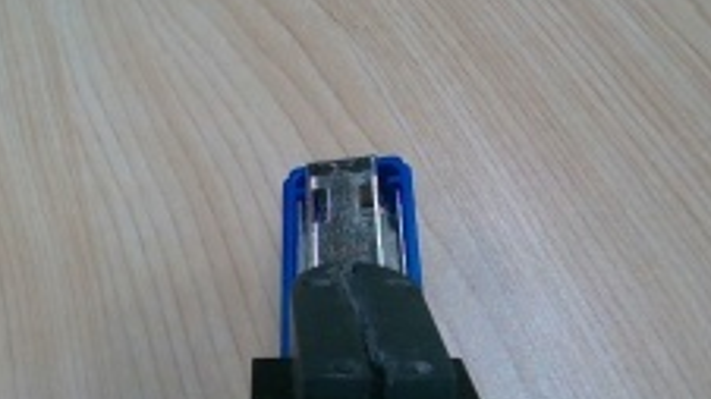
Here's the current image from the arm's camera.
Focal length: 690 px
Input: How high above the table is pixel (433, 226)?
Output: Approx. 0.0 in.
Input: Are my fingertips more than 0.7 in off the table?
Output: Yep.
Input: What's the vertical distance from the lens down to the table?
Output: Approx. 5.5 in.
